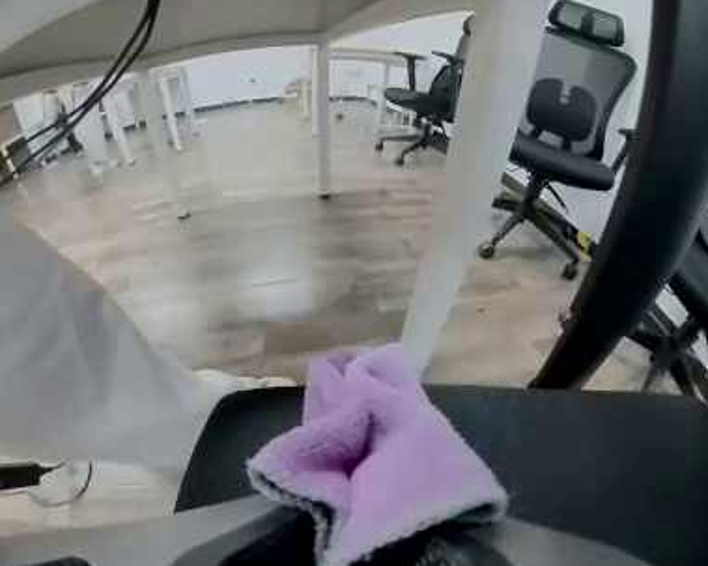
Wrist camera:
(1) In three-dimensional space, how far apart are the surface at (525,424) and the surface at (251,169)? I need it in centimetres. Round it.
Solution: 200 centimetres
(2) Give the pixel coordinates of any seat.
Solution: (598,454)
